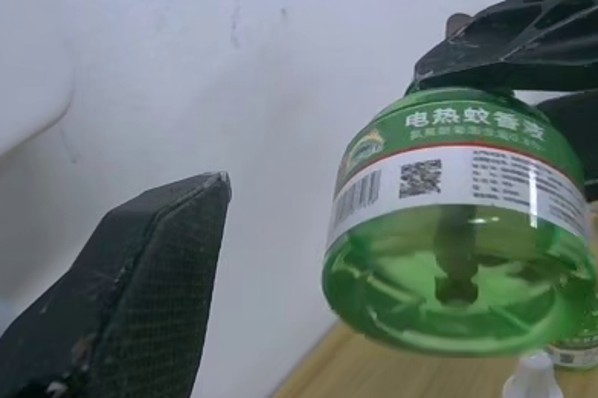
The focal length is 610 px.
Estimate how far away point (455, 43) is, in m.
0.11
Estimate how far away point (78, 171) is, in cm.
18.2
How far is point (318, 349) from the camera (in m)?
0.32
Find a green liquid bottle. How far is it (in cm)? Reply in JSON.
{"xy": [458, 253], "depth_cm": 8.6}
